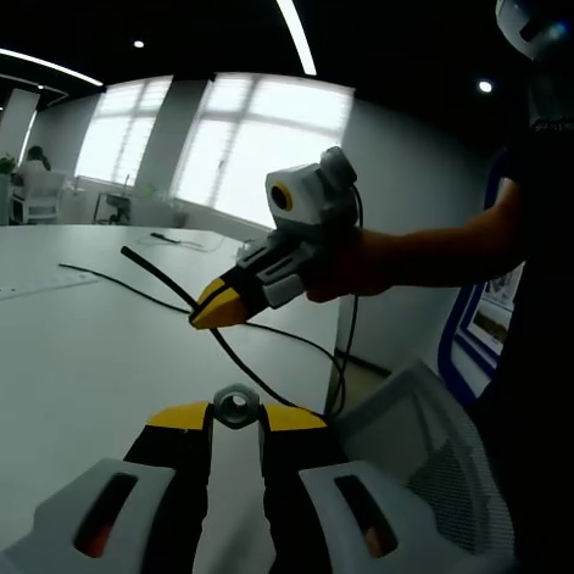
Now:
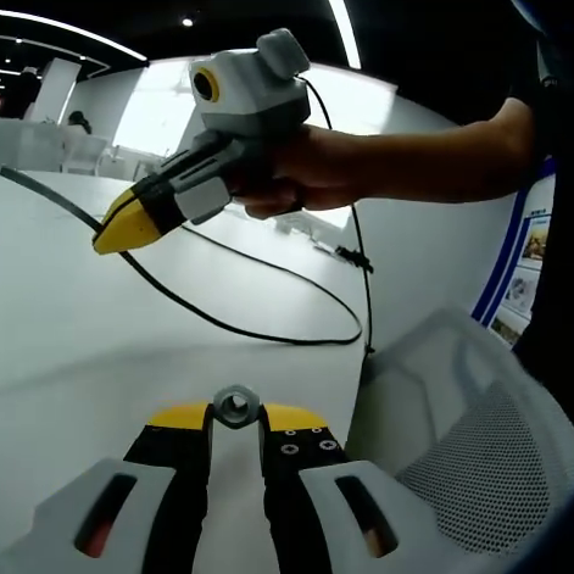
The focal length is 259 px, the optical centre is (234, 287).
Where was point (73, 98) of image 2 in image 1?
[34, 129]
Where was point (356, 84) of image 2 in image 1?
[313, 93]
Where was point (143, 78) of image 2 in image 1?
[100, 104]
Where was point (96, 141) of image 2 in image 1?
[56, 176]
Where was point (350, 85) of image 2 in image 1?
[307, 94]
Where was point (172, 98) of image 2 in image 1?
[129, 123]
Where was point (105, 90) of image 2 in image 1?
[64, 120]
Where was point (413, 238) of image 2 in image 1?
hidden
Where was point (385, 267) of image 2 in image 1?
hidden
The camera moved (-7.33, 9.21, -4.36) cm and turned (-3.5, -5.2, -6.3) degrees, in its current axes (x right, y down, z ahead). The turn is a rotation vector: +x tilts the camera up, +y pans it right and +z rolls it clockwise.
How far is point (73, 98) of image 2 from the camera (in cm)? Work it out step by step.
Match in image 1: (34, 129)
Lens distortion: too large to triangulate
Depth ≈ 388.8 cm
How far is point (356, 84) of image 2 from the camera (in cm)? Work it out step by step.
Match in image 1: (313, 93)
Lens distortion: too large to triangulate
Depth ≈ 189.9 cm
